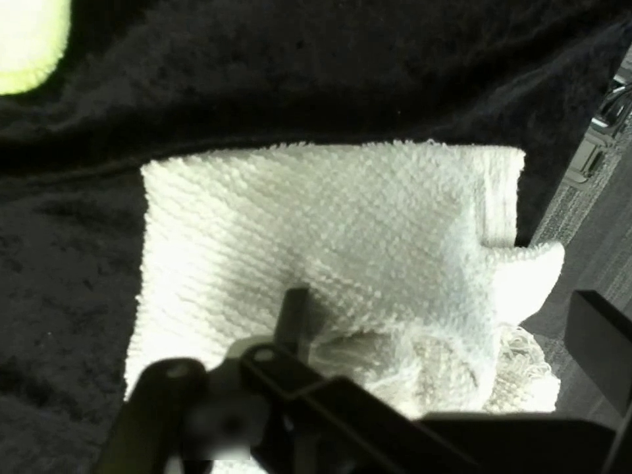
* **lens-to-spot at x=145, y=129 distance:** 0.18 m
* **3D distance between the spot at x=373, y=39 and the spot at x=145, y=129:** 0.09 m
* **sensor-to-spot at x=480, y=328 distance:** 0.18 m
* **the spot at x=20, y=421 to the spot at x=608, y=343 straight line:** 0.25 m
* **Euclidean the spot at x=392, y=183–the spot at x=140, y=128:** 0.09 m
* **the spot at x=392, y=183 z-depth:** 0.17 m
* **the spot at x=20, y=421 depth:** 0.23 m
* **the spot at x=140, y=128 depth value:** 0.18 m
